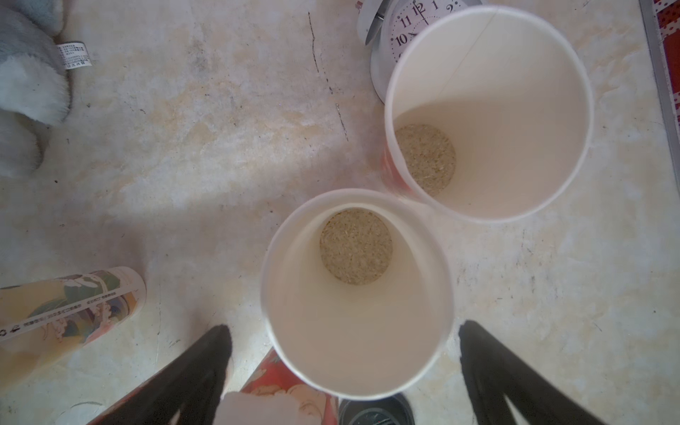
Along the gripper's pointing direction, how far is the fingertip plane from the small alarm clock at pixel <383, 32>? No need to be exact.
Roughly 21 centimeters.
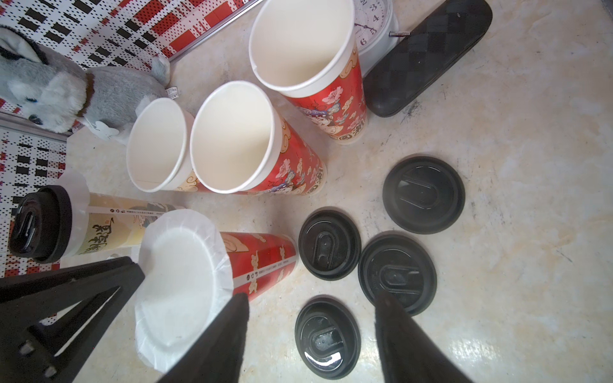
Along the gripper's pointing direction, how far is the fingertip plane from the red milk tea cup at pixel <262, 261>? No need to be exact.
Roughly 11 centimeters.
